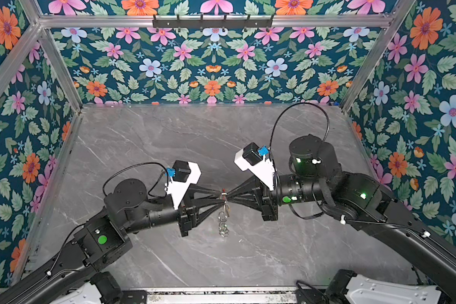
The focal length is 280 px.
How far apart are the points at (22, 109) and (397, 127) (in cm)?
125.5
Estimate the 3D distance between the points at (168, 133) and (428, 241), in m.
0.867
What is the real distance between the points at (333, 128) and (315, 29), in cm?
41.2
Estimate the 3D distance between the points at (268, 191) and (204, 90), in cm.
75.0
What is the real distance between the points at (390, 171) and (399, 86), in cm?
29.9
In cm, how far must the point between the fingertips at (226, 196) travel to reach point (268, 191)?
10.8
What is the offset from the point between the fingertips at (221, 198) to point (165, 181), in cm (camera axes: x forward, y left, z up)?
-7.3, 11.0, 4.9
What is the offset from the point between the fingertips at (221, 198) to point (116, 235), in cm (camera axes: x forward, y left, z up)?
-8.0, 20.1, -5.1
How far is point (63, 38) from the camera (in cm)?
101.9
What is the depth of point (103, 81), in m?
1.166
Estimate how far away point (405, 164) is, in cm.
93.2
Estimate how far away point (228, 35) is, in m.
1.014
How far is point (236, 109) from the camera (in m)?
1.222
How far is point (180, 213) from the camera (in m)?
0.524
